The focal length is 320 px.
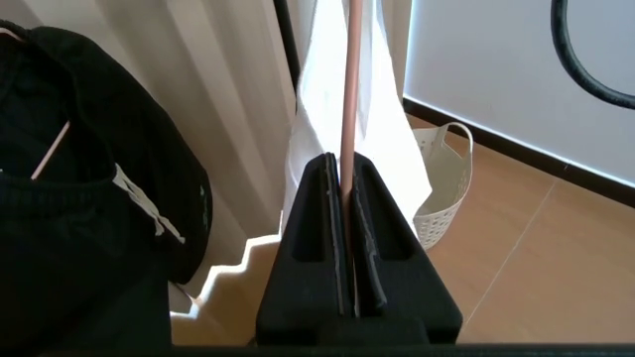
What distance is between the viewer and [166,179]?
1.808 feet

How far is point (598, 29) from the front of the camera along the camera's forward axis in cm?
89.6

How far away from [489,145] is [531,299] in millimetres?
654

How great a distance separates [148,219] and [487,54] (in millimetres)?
1210

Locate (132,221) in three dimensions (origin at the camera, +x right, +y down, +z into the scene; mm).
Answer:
(-234, 60, 408)

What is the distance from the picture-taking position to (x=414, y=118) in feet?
5.09

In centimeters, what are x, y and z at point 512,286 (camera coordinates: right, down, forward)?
(67.3, 38.0, 108.0)

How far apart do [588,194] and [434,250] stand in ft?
2.11

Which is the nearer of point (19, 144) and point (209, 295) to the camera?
point (19, 144)

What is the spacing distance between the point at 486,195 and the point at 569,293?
0.42 meters

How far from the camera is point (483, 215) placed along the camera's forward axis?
125.3 centimetres

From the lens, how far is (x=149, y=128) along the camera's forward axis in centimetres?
52.1

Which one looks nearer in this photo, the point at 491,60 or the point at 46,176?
the point at 46,176

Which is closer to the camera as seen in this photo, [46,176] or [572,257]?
[46,176]

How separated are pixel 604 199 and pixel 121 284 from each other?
156.2 cm

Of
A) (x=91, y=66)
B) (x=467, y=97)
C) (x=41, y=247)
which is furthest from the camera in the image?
(x=467, y=97)

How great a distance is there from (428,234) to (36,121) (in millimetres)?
1040

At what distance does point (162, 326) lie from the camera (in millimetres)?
475

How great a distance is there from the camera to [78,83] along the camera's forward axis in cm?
38.0

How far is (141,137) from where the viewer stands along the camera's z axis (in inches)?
19.63

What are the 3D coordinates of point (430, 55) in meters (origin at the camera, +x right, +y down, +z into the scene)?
(0.474, -0.495, 1.319)

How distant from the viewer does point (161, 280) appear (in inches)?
19.10

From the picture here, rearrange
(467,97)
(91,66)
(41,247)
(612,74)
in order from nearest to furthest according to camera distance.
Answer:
1. (41,247)
2. (91,66)
3. (612,74)
4. (467,97)
